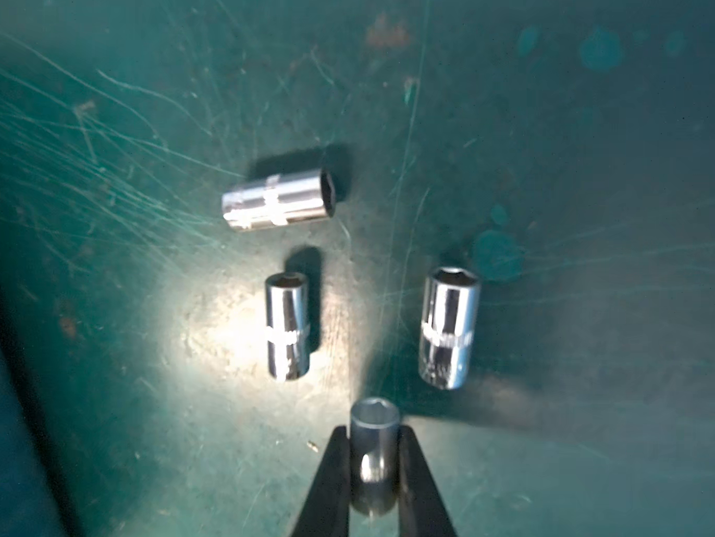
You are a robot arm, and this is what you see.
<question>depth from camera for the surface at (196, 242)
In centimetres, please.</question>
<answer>About 10.2 centimetres</answer>
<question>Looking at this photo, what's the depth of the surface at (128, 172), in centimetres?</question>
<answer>About 9.9 centimetres</answer>
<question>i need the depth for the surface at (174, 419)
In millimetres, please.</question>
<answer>About 123 millimetres</answer>
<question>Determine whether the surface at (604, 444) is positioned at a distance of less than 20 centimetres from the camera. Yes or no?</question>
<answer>Yes</answer>
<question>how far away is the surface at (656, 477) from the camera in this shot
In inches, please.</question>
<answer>About 3.8 inches</answer>
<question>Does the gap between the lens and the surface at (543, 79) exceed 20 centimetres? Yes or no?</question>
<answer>No</answer>
